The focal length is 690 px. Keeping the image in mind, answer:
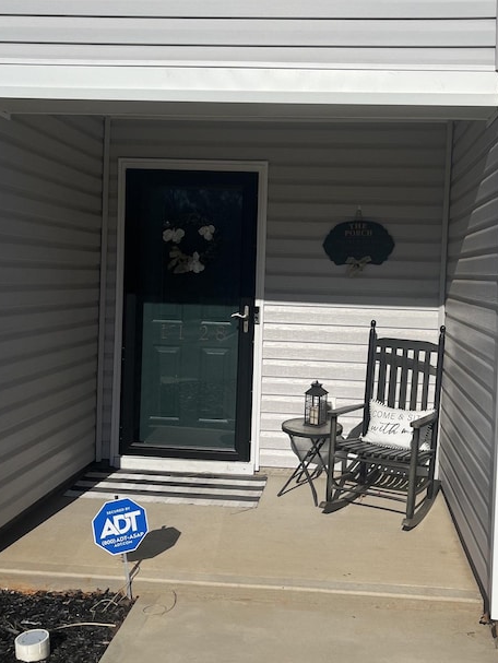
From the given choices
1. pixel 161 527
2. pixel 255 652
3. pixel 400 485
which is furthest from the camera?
pixel 400 485

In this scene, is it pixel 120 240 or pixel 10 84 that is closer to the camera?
pixel 10 84

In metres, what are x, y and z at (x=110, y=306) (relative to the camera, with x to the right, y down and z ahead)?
(-0.91, -0.17, 4.60)

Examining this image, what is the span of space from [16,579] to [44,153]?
2070mm

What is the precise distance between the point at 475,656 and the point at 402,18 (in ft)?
8.13

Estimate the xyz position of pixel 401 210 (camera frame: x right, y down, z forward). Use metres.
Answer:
(0.96, -0.76, 4.28)

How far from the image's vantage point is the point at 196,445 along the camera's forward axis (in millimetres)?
4592

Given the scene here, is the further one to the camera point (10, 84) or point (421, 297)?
point (421, 297)

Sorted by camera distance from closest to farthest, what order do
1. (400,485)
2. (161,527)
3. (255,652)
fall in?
1. (255,652)
2. (161,527)
3. (400,485)

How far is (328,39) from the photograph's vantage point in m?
2.77

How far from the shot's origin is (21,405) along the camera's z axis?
139 inches

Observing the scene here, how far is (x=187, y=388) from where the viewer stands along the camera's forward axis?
15.1 feet

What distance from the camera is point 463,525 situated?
3.35m

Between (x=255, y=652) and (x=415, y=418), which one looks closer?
(x=255, y=652)

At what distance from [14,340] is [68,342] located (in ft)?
2.26

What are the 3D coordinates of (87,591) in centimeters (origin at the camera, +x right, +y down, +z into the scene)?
(-68, 109, 303)

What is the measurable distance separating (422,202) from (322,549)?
2.18 metres

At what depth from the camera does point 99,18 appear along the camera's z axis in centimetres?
290

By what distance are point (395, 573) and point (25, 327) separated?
213 centimetres

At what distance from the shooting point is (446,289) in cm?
420

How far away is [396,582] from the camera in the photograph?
2999 mm

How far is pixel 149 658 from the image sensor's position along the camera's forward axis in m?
2.54

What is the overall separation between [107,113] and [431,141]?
2.06m
